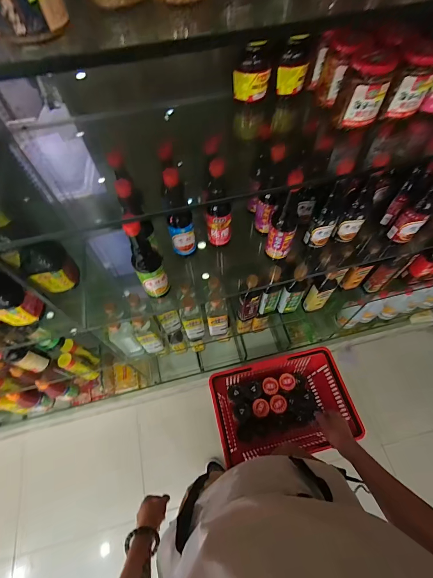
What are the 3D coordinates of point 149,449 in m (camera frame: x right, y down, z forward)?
(-0.363, 0.869, 1.507)

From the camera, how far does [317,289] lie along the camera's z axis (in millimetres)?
892

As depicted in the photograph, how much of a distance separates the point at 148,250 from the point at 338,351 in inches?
60.05

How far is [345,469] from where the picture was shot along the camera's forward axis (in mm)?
679

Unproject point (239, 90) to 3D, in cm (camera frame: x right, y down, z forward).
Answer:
(4.2, -36.2, 50.8)

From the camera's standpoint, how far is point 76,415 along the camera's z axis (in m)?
1.537

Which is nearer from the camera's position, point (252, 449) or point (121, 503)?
point (252, 449)

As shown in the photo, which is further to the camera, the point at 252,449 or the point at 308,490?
the point at 252,449

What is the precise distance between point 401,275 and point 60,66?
1148 mm

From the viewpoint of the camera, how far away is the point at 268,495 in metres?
0.416

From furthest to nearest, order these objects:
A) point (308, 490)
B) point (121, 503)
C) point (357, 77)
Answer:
point (121, 503)
point (308, 490)
point (357, 77)

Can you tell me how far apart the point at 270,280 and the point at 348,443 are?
1.438ft

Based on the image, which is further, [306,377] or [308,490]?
[306,377]

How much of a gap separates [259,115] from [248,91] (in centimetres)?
6.9

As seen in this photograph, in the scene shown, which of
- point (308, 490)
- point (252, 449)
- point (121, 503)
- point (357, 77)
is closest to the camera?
point (357, 77)

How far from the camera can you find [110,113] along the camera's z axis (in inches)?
29.55

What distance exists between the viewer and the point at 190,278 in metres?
0.830

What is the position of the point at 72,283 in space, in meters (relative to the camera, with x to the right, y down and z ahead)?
(-0.355, -0.013, 0.686)

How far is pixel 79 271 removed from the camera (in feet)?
2.407

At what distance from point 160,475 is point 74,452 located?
491mm

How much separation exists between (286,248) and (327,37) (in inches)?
15.67

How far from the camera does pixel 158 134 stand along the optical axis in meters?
0.810

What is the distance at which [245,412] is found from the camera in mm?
1058
